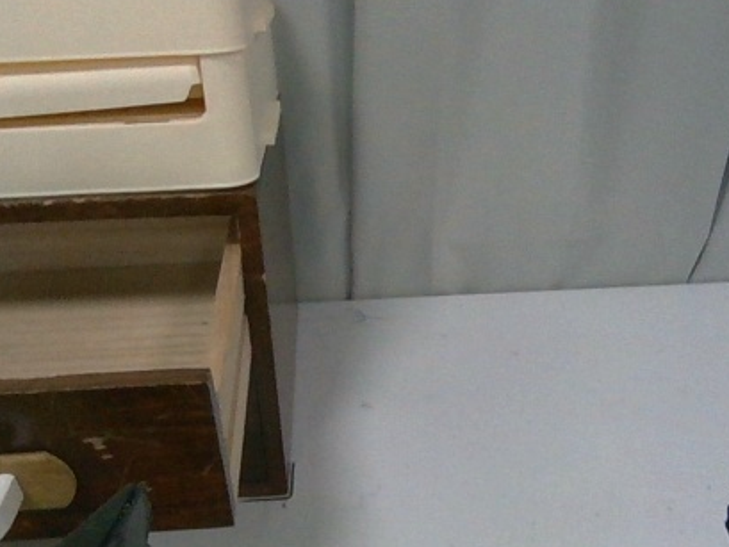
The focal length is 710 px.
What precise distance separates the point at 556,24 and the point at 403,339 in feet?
0.98

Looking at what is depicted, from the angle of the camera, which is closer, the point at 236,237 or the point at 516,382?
the point at 236,237

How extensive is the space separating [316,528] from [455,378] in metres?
0.20

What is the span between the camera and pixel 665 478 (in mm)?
497

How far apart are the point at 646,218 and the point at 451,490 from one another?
1.184 ft

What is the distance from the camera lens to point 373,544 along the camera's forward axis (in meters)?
0.44

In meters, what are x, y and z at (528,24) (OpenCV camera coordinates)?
(0.132, -0.201, 0.592)

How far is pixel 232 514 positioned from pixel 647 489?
325mm

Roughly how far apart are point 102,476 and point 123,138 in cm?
17.1

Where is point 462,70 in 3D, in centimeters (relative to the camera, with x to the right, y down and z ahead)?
(8.2, -16.9, 60.8)

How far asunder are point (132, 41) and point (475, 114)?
354mm

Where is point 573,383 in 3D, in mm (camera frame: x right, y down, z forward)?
(178, 94, 601)

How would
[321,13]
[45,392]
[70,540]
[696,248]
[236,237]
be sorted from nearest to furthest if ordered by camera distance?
[70,540] < [45,392] < [236,237] < [321,13] < [696,248]

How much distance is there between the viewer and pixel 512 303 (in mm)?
727

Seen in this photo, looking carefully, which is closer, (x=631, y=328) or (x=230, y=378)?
(x=230, y=378)

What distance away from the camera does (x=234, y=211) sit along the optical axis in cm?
38.0

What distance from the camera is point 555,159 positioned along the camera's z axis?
2.155 feet

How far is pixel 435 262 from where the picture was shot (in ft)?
2.33

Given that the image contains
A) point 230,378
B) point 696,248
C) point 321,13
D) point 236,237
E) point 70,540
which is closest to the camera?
point 70,540

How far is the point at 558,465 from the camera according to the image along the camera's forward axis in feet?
1.67

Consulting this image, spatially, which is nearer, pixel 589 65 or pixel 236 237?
pixel 236 237

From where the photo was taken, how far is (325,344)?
0.66 meters

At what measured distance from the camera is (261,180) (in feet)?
1.30
